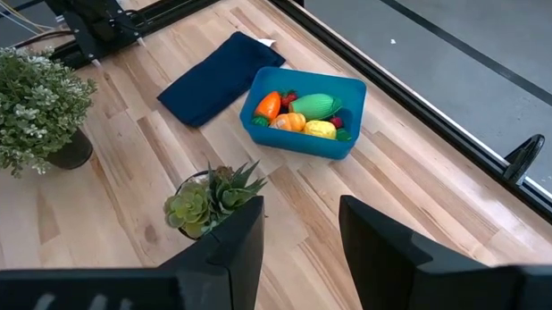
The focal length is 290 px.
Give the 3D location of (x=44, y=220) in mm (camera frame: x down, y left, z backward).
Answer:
(106, 376, -468)

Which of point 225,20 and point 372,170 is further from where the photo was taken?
point 225,20

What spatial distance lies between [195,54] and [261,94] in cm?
22.3

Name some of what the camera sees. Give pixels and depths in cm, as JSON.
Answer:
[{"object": "spiky plant", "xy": [212, 201], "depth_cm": 37.4}, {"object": "dark blue cloth", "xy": [217, 78], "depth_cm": 58.1}, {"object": "toy produce", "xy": [300, 118], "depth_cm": 47.1}]

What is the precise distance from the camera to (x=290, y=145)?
1.562 feet

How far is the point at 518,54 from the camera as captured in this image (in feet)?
5.713

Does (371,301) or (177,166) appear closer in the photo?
(371,301)

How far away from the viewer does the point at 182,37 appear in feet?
2.198

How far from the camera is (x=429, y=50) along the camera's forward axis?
180.4cm

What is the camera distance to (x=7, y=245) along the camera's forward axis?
0.451 meters

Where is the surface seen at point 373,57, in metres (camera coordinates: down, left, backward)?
(-0.608, -0.610, -1.806)

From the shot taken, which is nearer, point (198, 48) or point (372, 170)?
point (372, 170)

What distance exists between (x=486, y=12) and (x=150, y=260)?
2.494m

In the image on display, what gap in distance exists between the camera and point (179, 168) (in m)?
0.497

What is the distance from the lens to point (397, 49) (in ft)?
5.994

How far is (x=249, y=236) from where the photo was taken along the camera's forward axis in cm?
7.5

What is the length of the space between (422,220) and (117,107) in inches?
23.03

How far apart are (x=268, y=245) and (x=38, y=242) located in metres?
0.360
